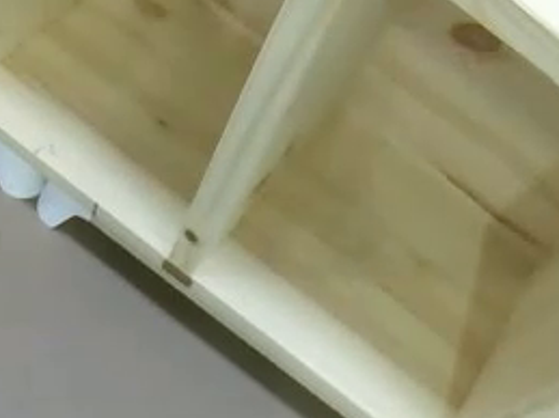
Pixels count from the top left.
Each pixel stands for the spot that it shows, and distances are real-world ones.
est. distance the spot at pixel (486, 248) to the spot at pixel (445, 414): 13.0 centimetres
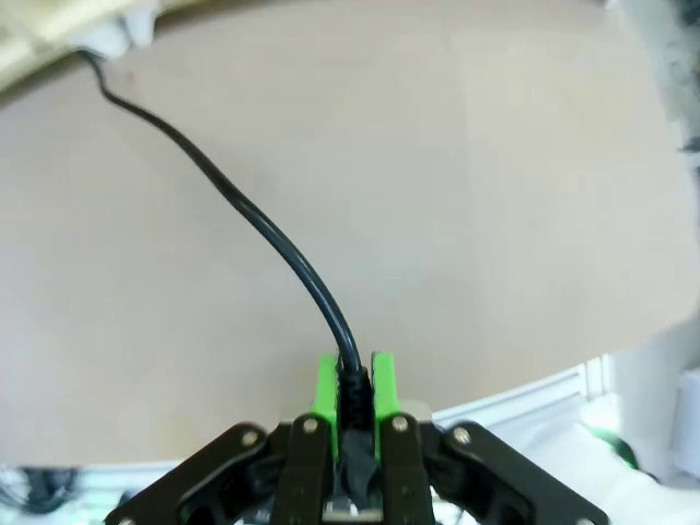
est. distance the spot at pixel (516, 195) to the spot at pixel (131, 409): 39.4 centimetres
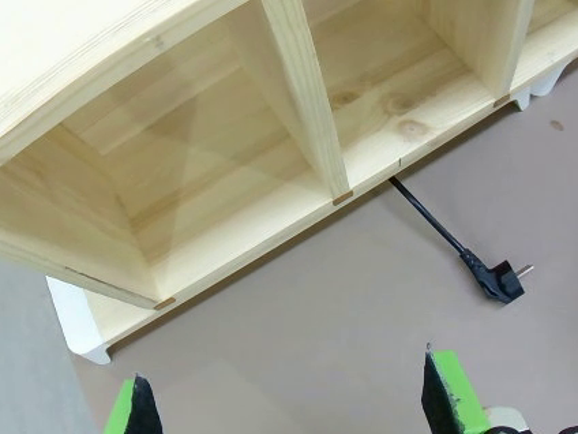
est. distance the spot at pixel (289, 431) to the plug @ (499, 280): 24.3 centimetres
